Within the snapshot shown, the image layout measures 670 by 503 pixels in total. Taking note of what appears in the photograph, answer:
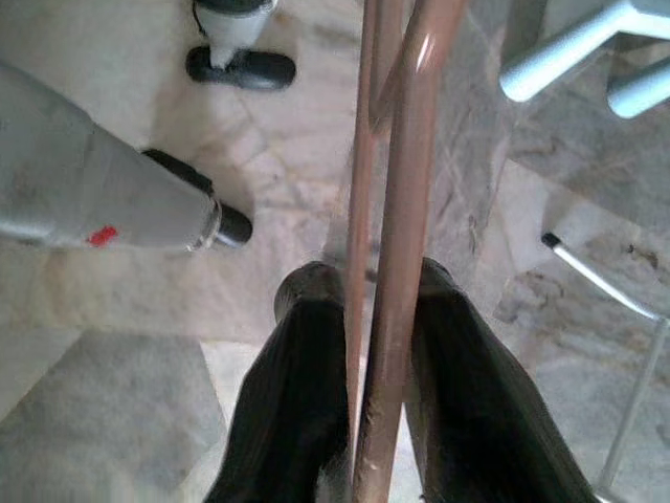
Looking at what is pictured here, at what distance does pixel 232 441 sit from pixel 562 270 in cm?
92.2

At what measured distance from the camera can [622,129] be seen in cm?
86.7

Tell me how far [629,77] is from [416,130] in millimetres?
1005

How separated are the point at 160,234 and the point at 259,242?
41.1 centimetres

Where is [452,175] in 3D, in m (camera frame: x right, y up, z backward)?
(0.226, 0.136, -0.802)

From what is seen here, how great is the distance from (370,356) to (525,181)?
2.797ft

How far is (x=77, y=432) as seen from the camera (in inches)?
28.53

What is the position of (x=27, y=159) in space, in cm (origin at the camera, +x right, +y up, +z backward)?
(-14.4, 4.1, -19.9)

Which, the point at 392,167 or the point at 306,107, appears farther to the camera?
the point at 306,107

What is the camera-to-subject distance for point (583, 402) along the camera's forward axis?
34.02 inches

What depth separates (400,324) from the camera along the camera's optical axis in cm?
7.0

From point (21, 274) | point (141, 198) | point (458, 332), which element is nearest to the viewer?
point (458, 332)

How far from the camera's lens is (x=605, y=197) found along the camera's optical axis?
863mm

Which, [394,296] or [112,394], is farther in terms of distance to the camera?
[112,394]

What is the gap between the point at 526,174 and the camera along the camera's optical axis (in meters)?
0.83

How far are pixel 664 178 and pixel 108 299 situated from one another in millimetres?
1119

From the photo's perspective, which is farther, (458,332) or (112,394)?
(112,394)

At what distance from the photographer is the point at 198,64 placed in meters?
0.71

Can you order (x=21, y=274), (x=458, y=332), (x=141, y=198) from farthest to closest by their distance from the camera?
(x=21, y=274)
(x=141, y=198)
(x=458, y=332)

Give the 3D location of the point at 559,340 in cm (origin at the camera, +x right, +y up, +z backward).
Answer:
(45.7, -18.7, -85.1)

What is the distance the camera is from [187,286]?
0.73m

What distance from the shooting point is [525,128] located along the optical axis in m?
0.82

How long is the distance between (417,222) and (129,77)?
80.4cm
